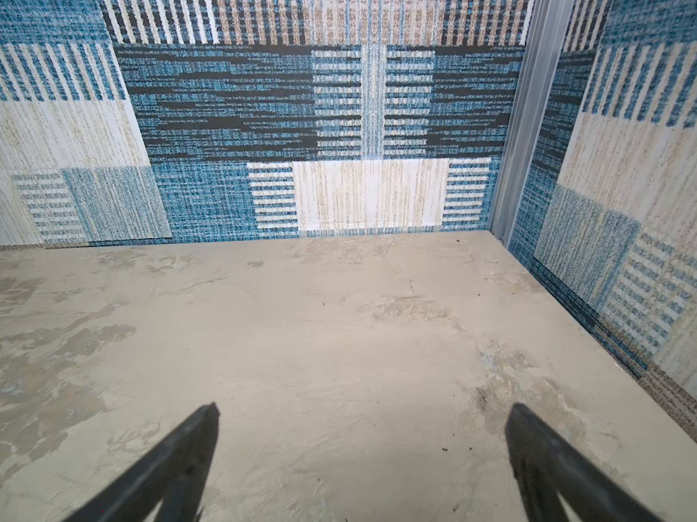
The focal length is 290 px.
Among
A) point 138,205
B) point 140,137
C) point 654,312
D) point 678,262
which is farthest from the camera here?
point 138,205

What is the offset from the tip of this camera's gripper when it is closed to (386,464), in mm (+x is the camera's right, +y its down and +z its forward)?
(23, 82, 109)

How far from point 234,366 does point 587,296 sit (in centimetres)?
40.9

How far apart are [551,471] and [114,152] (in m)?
0.58

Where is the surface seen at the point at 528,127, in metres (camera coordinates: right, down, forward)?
(0.272, -0.189, 0.429)

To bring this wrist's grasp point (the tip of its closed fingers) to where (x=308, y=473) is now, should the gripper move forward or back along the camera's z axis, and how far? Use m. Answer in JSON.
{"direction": "forward", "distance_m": 0.107}

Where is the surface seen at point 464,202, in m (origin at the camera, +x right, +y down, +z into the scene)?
(0.205, -0.096, 0.507)

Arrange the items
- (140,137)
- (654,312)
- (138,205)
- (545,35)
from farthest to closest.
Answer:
(138,205)
(140,137)
(545,35)
(654,312)

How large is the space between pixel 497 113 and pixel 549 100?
0.07 metres

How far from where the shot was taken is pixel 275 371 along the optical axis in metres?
0.27

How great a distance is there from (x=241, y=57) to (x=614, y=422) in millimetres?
543

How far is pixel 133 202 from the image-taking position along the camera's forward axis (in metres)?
0.48

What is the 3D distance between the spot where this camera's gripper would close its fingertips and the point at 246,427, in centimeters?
17.0

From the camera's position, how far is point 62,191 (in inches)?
18.47

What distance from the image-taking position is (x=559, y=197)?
15.33 inches

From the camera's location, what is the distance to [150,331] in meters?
0.32

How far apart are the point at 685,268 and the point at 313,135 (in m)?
0.45

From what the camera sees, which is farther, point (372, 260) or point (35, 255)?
point (35, 255)

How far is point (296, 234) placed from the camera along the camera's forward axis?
523mm

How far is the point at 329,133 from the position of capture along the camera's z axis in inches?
17.71

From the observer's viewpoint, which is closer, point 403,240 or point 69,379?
point 69,379

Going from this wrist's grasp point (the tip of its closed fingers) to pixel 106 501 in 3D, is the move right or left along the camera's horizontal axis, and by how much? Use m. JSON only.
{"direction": "left", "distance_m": 0.053}

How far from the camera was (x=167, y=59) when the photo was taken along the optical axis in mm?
397

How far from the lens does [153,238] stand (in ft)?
1.67

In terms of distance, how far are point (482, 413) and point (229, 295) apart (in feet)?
0.95

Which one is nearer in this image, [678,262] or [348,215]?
[678,262]

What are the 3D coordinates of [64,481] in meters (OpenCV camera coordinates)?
(-0.186, 0.136, 0.204)
